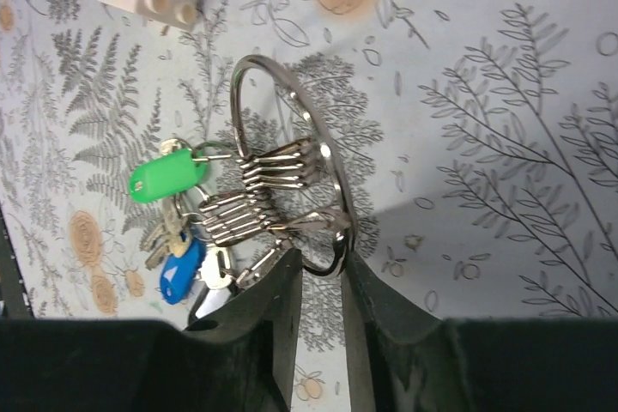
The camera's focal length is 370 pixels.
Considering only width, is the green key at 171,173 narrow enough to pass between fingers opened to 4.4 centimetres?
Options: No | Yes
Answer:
Yes
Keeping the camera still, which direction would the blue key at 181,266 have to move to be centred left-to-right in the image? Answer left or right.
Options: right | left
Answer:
right
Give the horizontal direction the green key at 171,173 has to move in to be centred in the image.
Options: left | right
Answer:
right
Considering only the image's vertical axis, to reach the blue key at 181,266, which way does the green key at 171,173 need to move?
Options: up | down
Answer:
down
